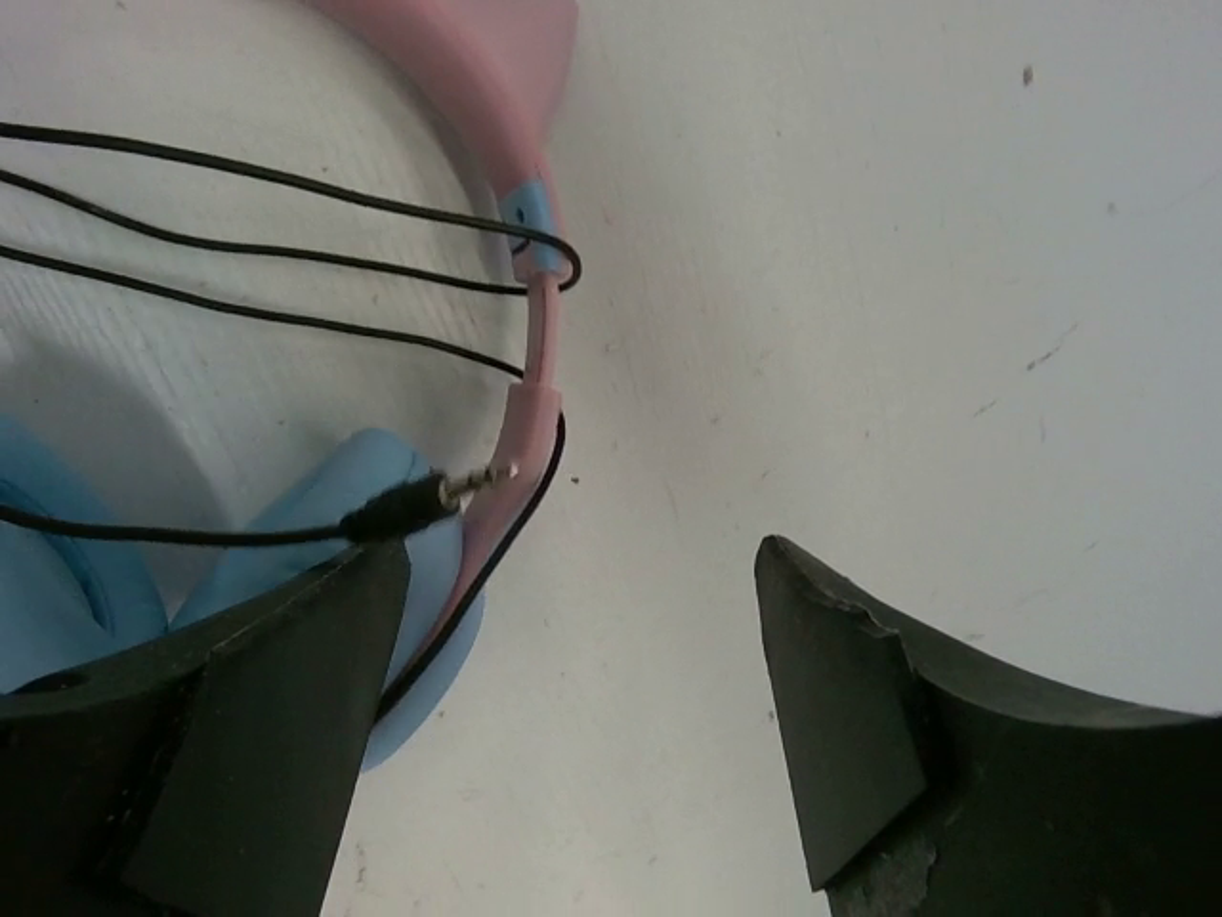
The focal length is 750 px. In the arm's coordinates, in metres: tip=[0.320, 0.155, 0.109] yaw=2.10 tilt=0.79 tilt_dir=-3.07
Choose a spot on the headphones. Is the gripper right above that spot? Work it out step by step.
Headphones: pixel (485, 58)
Spot straight below the gripper: (519, 506)
Error right in the picture ≈ 0.000 m
Error up in the picture ≈ 0.110 m
Picture right, in the arm's axes = (cos(yaw), sin(yaw)) = (cos(2.10), sin(2.10)) = (-0.505, 0.863)
Picture up, in the arm's axes = (-sin(yaw), cos(yaw)) = (-0.863, -0.505)
Move = error right * picture right + error up * picture up = 0.000 * (-0.505, 0.863) + 0.110 * (-0.863, -0.505) = (-0.095, -0.056) m
Goal = tip + move = (0.320, 0.155) + (-0.095, -0.056) = (0.225, 0.099) m
Distance to move = sqrt((-0.095)^2 + (-0.056)^2) = 0.110 m
Lined up (within 0.02 m)? 0.110 >= 0.02, so no
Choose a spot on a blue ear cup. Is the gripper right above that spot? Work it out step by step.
Blue ear cup: pixel (79, 600)
Spot straight below the gripper: (519, 506)
Error right in the picture ≈ -0.100 m
Error up in the picture ≈ -0.020 m
Picture right, in the arm's axes = (cos(yaw), sin(yaw)) = (cos(2.10), sin(2.10)) = (-0.505, 0.863)
Picture up, in the arm's axes = (-sin(yaw), cos(yaw)) = (-0.863, -0.505)
Move = error right * picture right + error up * picture up = -0.100 * (-0.505, 0.863) + (-0.020) * (-0.863, -0.505) = (0.068, -0.076) m
Goal = tip + move = (0.320, 0.155) + (0.068, -0.076) = (0.388, 0.079) m
Distance to move = sqrt(0.068^2 + (-0.076)^2) = 0.102 m
Lined up (within 0.02 m)? 0.102 >= 0.02, so no
